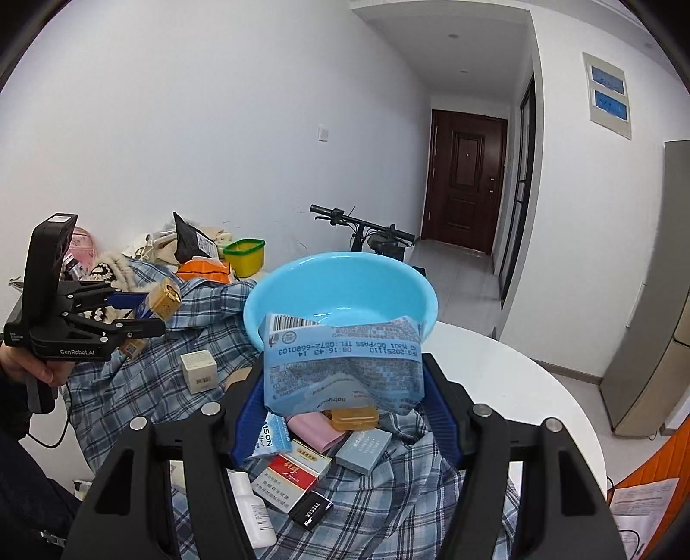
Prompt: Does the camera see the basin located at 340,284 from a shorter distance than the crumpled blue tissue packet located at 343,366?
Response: No

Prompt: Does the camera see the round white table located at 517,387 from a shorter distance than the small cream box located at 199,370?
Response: No

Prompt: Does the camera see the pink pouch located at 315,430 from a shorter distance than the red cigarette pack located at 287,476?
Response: No

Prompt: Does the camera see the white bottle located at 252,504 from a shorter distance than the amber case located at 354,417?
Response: Yes

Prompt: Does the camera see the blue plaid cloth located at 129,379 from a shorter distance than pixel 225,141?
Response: Yes

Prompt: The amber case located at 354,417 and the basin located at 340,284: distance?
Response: The distance is about 299 mm.

